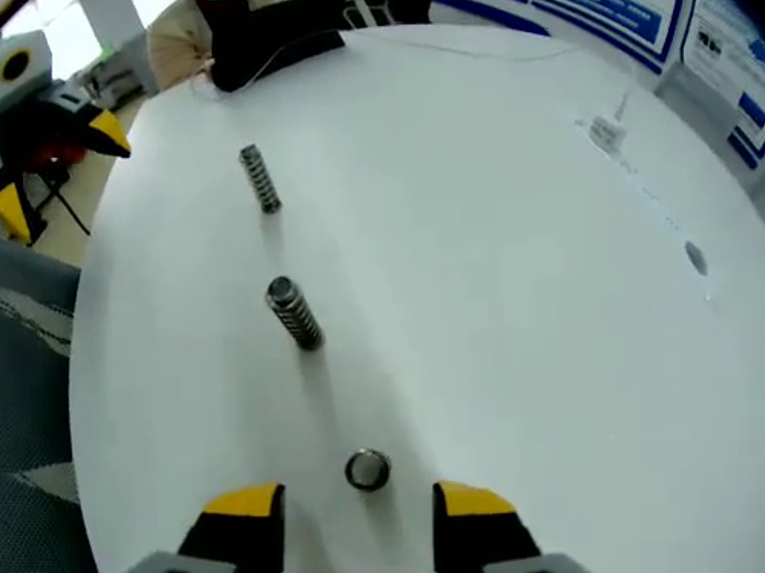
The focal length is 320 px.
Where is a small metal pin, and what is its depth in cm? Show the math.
Pixel: (370, 468)
Edges: (345, 470), (390, 470)
Size in pixels = 390 - 345 = 45 px
Physical size ≈ 2.2 cm
Depth = focal length · physical size / size in pixels = 320 · 2.2 / 45 = 15.6 cm
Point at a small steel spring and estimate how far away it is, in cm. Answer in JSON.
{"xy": [250, 158], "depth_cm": 18.0}
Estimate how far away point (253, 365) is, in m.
0.182
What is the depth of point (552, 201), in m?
0.215
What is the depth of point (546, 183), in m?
0.224
